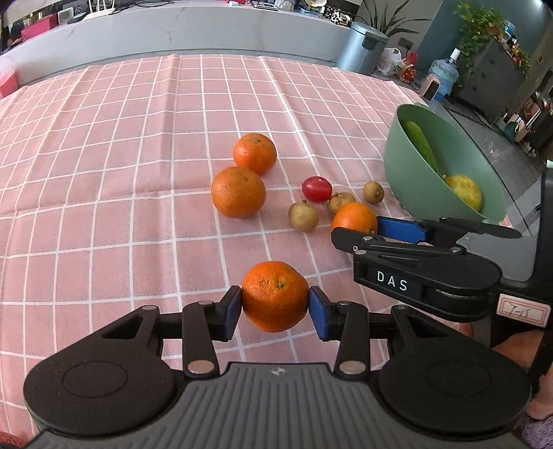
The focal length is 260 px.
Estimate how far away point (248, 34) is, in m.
1.205
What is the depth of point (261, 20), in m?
1.135
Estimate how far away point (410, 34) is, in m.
1.519
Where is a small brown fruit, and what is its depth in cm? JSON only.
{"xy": [373, 192], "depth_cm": 25.8}
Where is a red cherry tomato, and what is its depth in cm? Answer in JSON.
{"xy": [315, 187], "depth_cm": 23.8}
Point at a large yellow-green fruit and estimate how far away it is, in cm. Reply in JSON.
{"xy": [461, 184], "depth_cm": 26.0}
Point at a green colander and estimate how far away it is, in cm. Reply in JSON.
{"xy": [423, 193], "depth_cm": 23.0}
